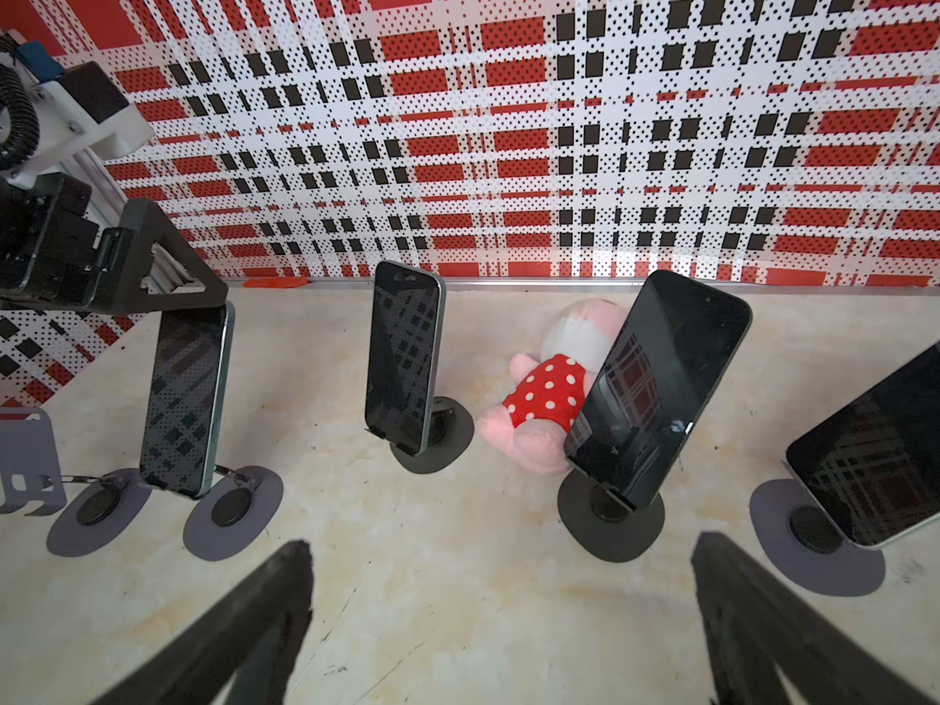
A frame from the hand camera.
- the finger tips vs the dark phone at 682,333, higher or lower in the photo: lower
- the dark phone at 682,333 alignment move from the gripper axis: right by 0.121 m, then down by 0.024 m
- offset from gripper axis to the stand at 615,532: right by 0.093 m, then down by 0.181 m
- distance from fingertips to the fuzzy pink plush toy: 0.212 m
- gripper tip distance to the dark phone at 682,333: 0.212 m
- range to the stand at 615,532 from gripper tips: 0.257 m
